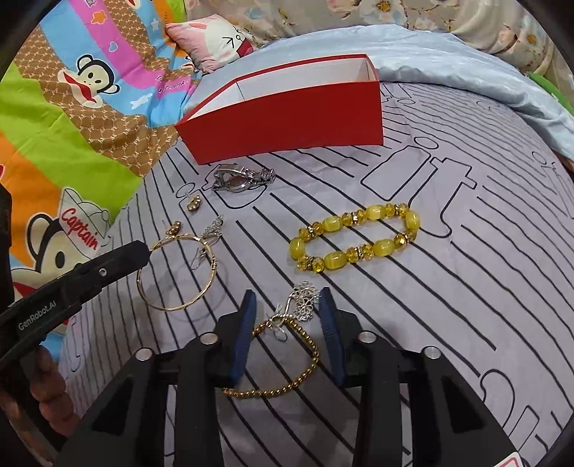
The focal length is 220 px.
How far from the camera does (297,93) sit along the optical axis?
0.160 m

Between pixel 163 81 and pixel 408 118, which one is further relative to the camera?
pixel 163 81

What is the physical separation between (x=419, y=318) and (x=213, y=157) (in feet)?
0.863

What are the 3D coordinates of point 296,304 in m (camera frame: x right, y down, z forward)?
(0.005, 0.037, 0.130)

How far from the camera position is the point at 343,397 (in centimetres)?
9.2

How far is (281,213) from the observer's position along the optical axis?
0.173m

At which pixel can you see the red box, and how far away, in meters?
(287, 119), 0.185 meters

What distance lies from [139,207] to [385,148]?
305 mm

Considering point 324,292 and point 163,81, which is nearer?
point 324,292

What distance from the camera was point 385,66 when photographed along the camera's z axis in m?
0.261

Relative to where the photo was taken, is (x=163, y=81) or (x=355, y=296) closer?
(x=355, y=296)

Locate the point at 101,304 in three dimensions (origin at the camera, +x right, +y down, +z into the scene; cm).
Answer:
(-21.3, 7.1, 17.9)

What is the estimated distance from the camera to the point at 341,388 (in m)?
0.095

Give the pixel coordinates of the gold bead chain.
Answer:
(309, 363)

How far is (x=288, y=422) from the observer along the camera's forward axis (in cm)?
9.0

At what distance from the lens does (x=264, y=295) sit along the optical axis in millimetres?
138

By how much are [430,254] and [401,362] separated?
8.0cm

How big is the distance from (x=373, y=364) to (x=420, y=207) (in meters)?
0.121

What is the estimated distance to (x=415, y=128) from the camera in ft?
0.622
